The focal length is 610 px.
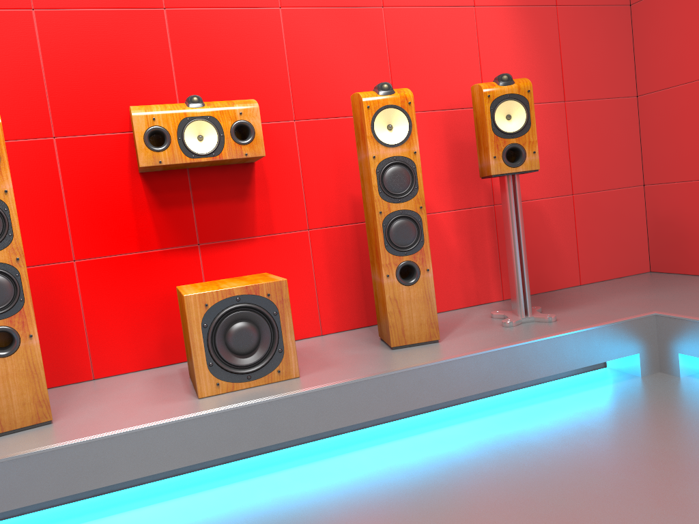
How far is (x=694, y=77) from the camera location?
10.0ft

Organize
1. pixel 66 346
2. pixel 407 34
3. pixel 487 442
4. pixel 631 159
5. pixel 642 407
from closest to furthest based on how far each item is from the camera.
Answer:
pixel 487 442, pixel 642 407, pixel 66 346, pixel 407 34, pixel 631 159

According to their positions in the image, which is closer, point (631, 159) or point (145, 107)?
point (145, 107)

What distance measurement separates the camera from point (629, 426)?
6.61ft

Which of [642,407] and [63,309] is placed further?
[63,309]

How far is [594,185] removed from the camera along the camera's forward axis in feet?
10.9

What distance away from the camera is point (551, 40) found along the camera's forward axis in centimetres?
319

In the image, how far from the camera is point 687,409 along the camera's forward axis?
210 cm

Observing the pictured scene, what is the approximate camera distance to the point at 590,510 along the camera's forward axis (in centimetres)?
154

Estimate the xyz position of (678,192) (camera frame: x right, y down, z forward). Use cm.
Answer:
(176, -37, 324)

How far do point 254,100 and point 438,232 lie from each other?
1.11 meters

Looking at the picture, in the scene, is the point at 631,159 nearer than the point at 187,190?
No

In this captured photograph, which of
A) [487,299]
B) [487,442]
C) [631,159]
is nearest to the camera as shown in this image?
[487,442]

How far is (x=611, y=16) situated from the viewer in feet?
10.9

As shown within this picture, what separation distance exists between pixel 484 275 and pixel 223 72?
161 cm

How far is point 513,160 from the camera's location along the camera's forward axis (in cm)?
274

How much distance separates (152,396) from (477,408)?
1221mm

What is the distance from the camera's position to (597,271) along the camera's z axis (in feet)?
11.0

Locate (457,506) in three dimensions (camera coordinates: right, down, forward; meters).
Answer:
(0.29, 0.66, 1.64)

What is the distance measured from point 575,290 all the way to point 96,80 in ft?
8.25

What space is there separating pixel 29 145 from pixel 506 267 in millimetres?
2281

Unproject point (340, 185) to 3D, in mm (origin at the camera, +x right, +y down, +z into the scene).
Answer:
(-40, -357, 2836)

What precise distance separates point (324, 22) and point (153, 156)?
104 centimetres
